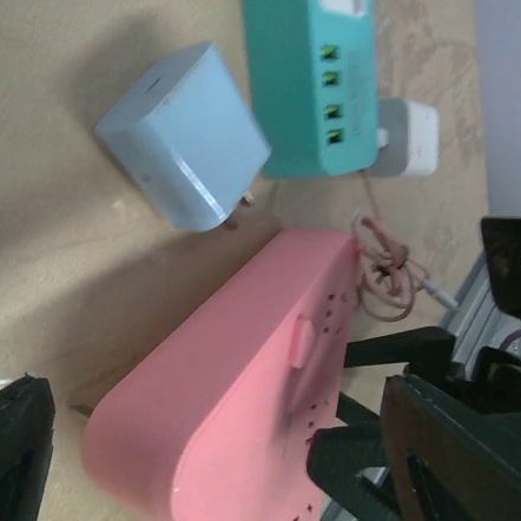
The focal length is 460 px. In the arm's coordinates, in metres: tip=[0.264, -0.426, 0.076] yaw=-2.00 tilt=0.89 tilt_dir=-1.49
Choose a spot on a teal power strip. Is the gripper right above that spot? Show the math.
Teal power strip: at (307, 2)
Going straight down, the gripper lands at: (68, 346)
Offset right in the picture ≈ 0.079 m
Offset up in the picture ≈ 0.114 m
Picture right, in the arm's axes = (cos(yaw), sin(yaw)) = (cos(-2.00), sin(-2.00)) = (-0.416, -0.909)
Picture up, in the arm's axes = (-sin(yaw), cos(yaw)) = (0.909, -0.416)
Move = offset right · picture right + offset up · picture up = 0.079 · (-0.416, -0.909) + 0.114 · (0.909, -0.416) = (0.071, -0.119) m
Goal = tip + move = (0.264, -0.426) + (0.071, -0.119) = (0.335, -0.545) m
Distance to move = √(0.071² + (-0.119)²) = 0.139 m
Lined up (within 0.02 m)? 0.139 ≥ 0.02, so no
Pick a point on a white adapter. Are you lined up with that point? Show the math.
White adapter: at (183, 132)
Going straight down, the gripper lands at: (68, 346)
Offset right in the picture ≈ 0.022 m
Offset up in the picture ≈ 0.062 m
Picture right, in the arm's axes = (cos(yaw), sin(yaw)) = (cos(-2.00), sin(-2.00)) = (-0.416, -0.909)
Picture up, in the arm's axes = (-sin(yaw), cos(yaw)) = (0.909, -0.416)
Move = offset right · picture right + offset up · picture up = 0.022 · (-0.416, -0.909) + 0.062 · (0.909, -0.416) = (0.047, -0.046) m
Goal = tip + move = (0.264, -0.426) + (0.047, -0.046) = (0.311, -0.472) m
Distance to move = √(0.047² + (-0.046)²) = 0.066 m
Lined up (within 0.02 m)? 0.066 ≥ 0.02, so no
